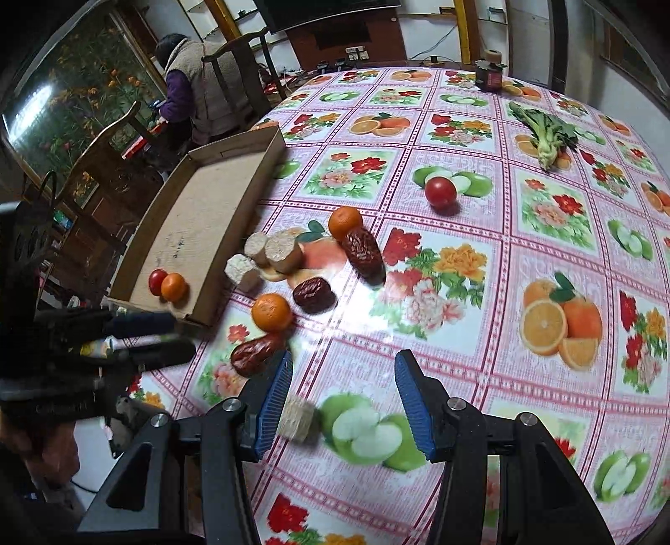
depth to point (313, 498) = 14 centimetres
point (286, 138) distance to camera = 37 centimetres
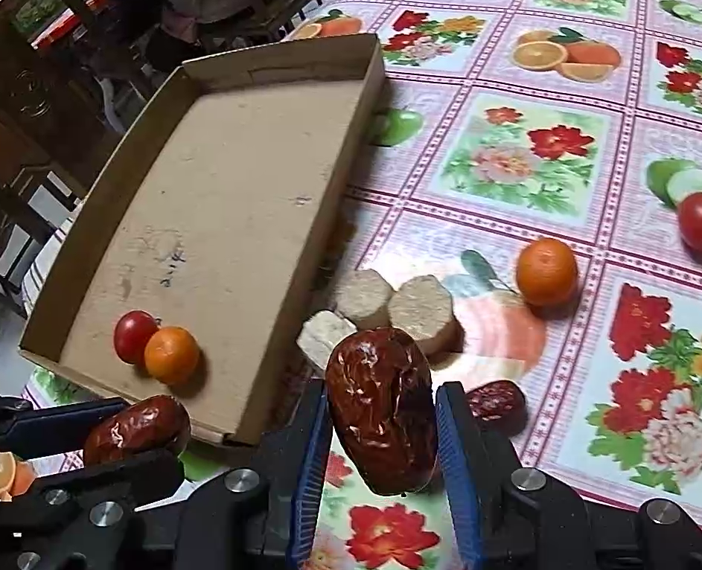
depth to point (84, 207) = 32 centimetres
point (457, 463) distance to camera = 9 centimetres
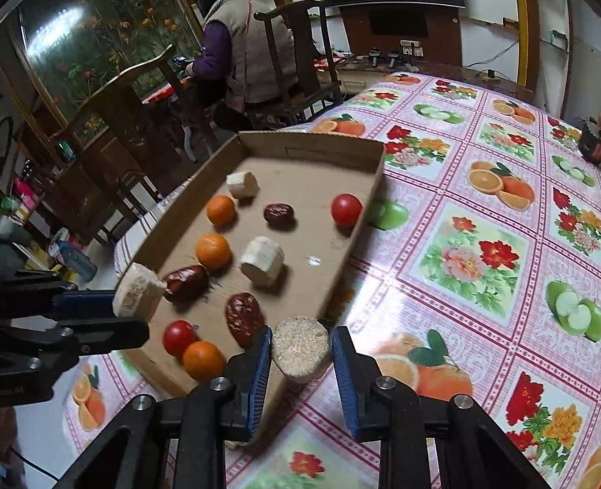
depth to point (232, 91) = 119 centimetres
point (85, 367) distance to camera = 22 centimetres
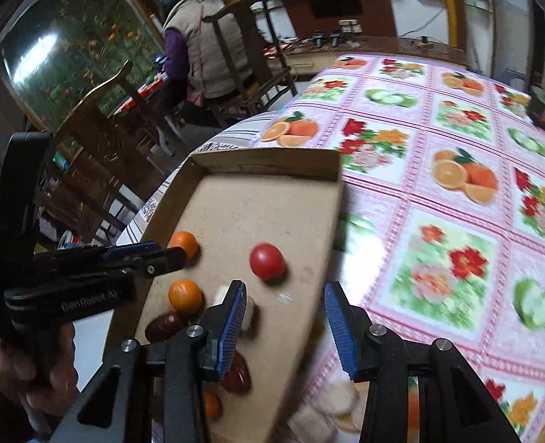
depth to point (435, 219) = 18 centimetres
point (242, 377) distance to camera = 16 centimetres
